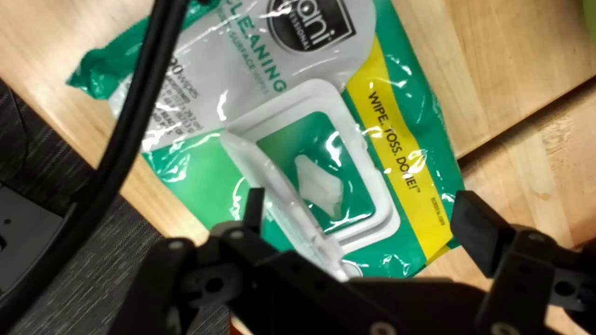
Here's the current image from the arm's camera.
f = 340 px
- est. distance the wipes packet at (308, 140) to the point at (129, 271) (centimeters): 143.9
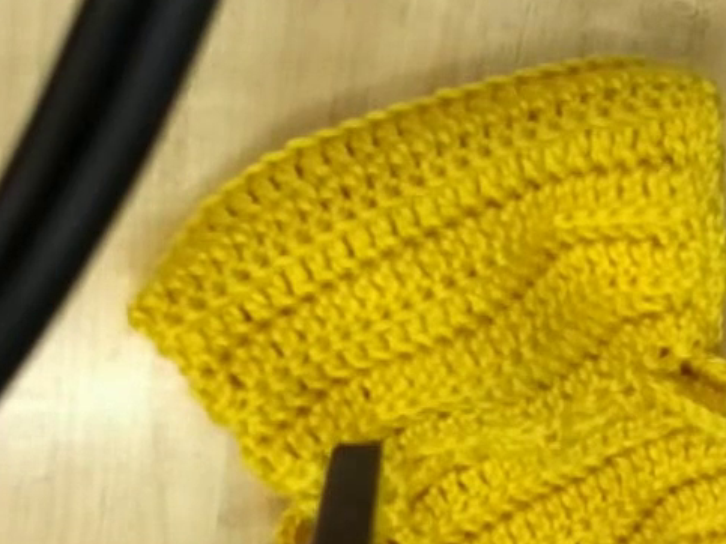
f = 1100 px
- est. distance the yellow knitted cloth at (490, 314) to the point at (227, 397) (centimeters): 7.6
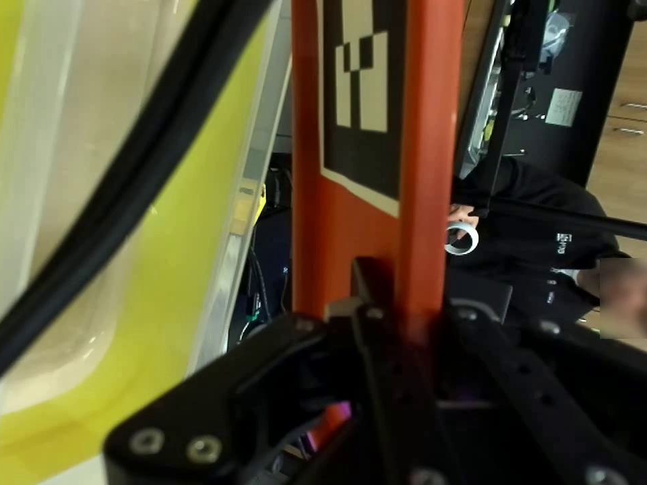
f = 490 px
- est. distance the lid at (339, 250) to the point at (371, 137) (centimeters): 6.7
